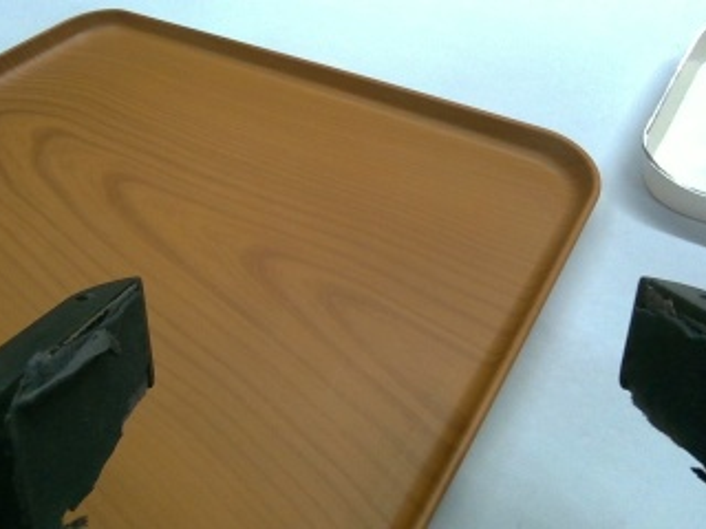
Prompt: The spot at pixel x=7, y=236 vs the spot at pixel x=338, y=292: is the first one farther from the camera? Reply YES or NO.
Response: YES

Prompt: Range to the spot at pixel x=610, y=289? [cm] No need to be exact. Don't use digits.
Response: eighteen centimetres

Prompt: What's the camera's distance to the spot at pixel x=484, y=340? [cm] No need to be exact. Don't use digits.
Response: seventeen centimetres

Prompt: Need the closer of the spot at pixel x=118, y=221 and the spot at pixel x=517, y=422 to the camera.
Response: the spot at pixel x=517, y=422

